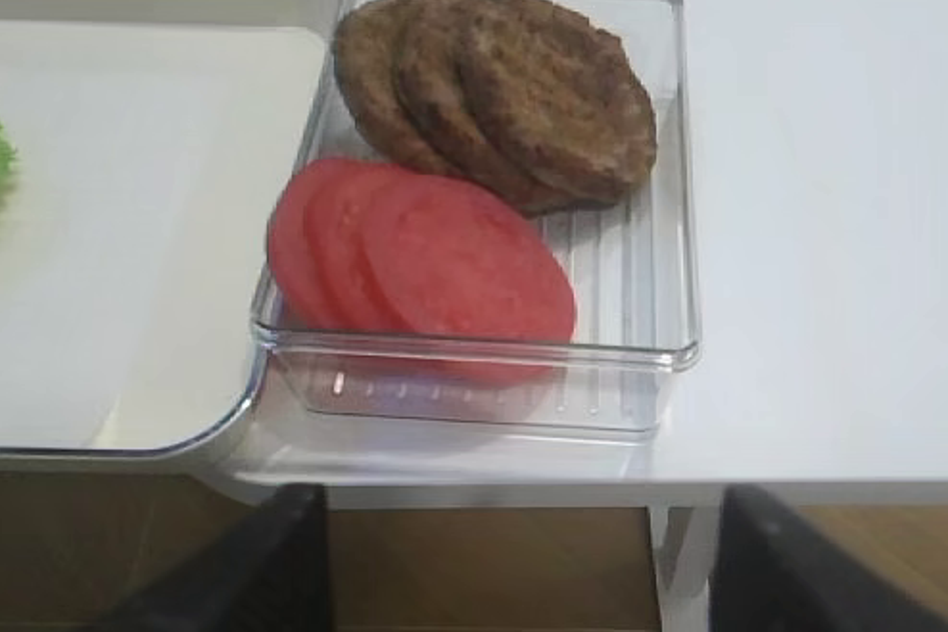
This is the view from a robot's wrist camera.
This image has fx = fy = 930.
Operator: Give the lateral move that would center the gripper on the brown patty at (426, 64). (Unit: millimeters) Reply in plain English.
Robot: My estimate is 33 millimeters to the left.
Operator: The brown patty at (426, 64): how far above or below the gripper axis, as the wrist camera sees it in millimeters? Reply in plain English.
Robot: Shift 44 millimeters up to line up.
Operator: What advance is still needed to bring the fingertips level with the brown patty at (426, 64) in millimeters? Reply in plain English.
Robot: 240 millimeters or so.
